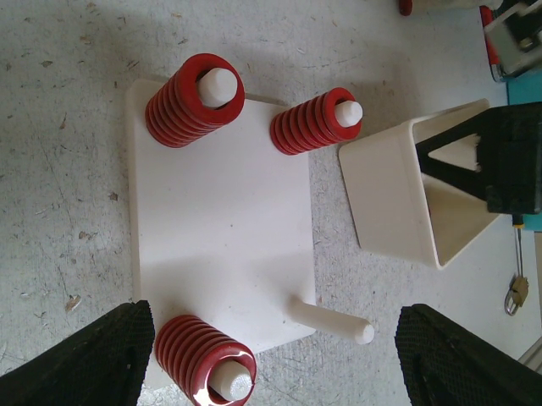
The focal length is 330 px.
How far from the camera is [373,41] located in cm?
31.9

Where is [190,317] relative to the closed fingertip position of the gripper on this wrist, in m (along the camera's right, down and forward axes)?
(-0.047, 0.026, 0.083)

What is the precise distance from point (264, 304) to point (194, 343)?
0.250ft

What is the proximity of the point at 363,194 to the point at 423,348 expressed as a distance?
19.3 cm

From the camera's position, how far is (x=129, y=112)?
174 mm

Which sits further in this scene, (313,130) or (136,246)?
(313,130)

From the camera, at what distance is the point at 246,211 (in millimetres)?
212

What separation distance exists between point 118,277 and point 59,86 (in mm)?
99

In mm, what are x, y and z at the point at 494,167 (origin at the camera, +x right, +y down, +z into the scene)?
(147, -26, 220)

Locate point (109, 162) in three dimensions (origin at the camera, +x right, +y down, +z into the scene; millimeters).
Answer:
(-87, -23, 171)

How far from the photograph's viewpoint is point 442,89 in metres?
0.40

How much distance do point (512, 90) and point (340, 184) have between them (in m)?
0.44

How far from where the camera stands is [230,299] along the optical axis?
202mm

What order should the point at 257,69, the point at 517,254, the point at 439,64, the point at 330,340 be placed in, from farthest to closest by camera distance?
the point at 517,254 > the point at 439,64 > the point at 330,340 > the point at 257,69

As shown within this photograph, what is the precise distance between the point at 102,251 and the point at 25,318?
0.04m

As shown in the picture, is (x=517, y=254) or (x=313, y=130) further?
(x=517, y=254)

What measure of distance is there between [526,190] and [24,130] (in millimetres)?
279

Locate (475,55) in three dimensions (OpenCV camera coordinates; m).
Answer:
(0.284, -0.217, 0.466)

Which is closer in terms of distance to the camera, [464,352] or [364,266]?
[464,352]

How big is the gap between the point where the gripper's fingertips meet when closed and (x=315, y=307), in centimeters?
11.9

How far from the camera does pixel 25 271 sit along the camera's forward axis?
0.15 metres

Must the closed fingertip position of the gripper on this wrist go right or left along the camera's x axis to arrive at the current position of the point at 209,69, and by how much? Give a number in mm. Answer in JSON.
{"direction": "left", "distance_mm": 28}

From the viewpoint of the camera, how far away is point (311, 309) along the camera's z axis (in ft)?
0.68

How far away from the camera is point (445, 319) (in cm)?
7.9

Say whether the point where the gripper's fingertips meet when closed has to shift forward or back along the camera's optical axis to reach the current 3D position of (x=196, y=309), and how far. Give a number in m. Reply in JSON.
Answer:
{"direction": "forward", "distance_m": 0.093}

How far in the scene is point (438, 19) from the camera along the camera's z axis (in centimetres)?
40.2

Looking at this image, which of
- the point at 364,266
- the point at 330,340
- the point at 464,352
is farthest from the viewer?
the point at 364,266
